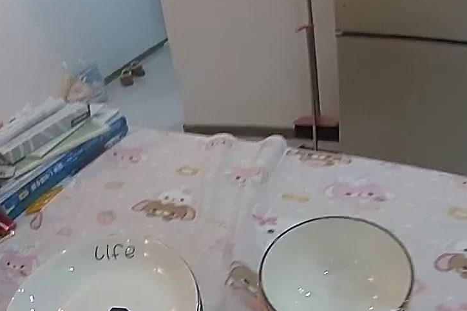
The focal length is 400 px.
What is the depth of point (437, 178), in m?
0.508
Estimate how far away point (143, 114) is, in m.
2.547
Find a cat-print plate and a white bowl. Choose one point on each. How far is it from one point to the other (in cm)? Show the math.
Cat-print plate: pixel (61, 304), depth ≈ 37.3 cm
White bowl: pixel (333, 275), depth ≈ 31.9 cm
Offset across the image ≈ 27.1 cm
Depth offset = 37.3 - 31.9 = 5.4 cm
Straight-line distance = √(offset across the image² + depth offset²) = √(27.1² + 5.4²) = 27.6 cm
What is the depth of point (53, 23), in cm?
243.9
